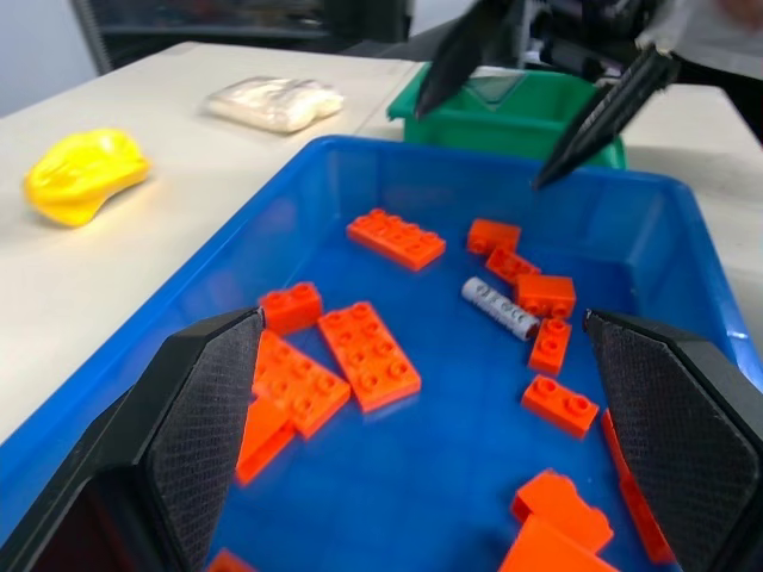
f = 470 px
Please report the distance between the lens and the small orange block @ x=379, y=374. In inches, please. 9.0 in
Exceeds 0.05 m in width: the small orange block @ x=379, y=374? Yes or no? no
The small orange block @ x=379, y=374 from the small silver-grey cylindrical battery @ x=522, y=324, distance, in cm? 8.1 cm
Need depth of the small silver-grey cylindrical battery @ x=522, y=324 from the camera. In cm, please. 24.8 cm
